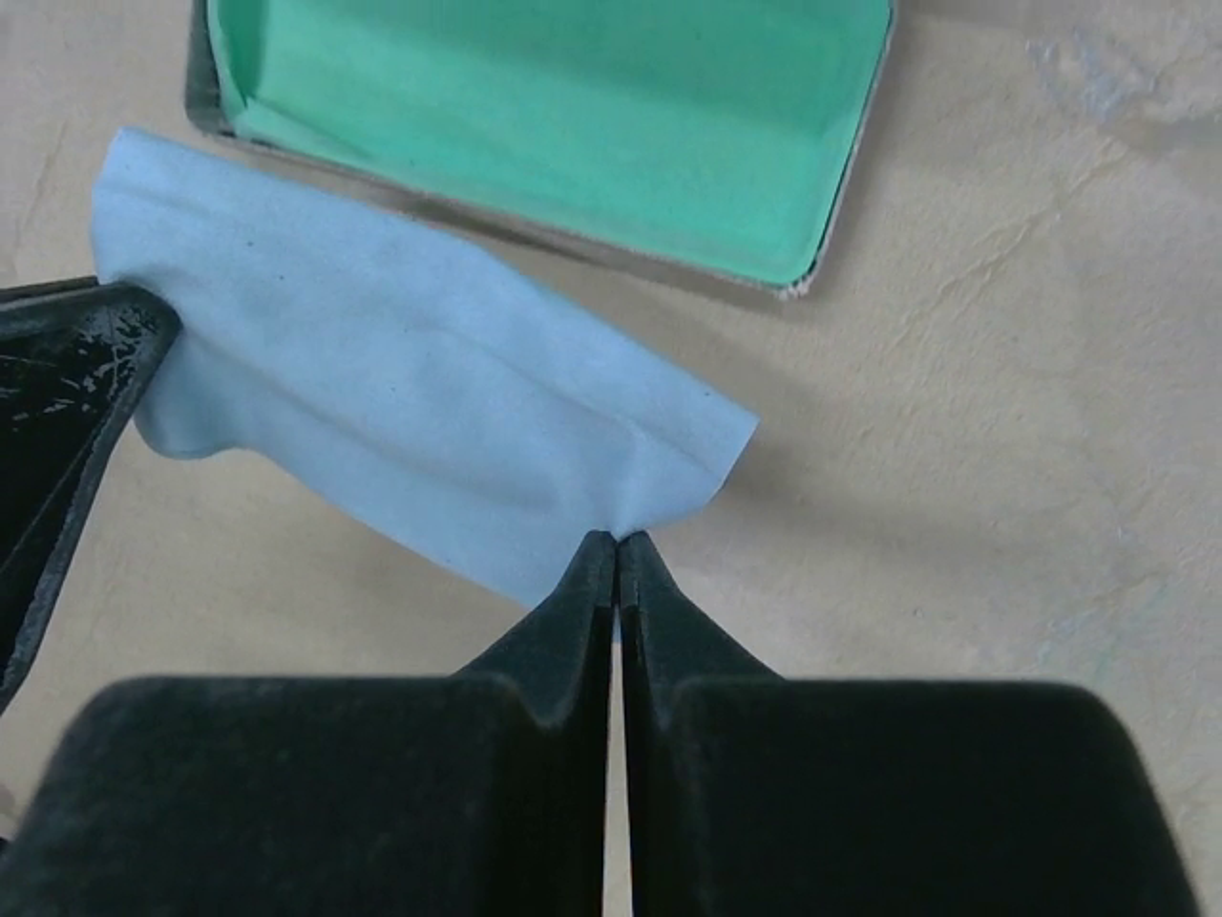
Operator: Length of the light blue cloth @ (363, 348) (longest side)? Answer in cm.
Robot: 12
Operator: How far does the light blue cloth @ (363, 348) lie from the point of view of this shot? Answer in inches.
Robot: 6
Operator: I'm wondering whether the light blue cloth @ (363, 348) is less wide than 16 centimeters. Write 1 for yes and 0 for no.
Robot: 1
